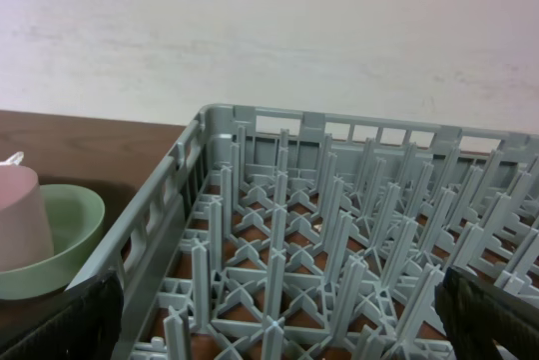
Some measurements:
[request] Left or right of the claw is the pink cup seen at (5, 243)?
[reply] From what I can see, left.
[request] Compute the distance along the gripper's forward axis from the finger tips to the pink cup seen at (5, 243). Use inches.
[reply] The pink cup seen at (5, 243) is 5.0in ahead.
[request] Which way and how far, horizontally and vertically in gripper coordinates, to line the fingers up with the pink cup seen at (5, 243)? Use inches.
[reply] Shift 8.0in left and 2.9in down.
